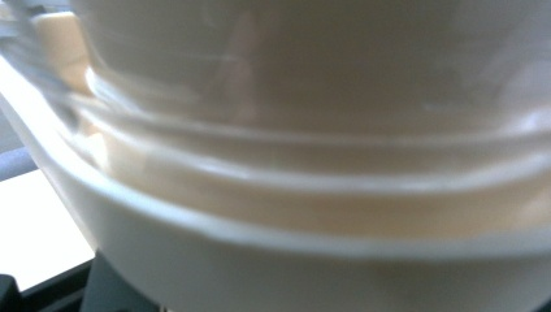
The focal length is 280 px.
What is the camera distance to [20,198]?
0.312 meters

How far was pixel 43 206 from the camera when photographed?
300 mm

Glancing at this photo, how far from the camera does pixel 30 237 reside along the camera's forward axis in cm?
26.5

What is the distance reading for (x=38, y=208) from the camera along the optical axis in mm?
297

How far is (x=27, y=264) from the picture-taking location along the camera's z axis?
0.240 meters
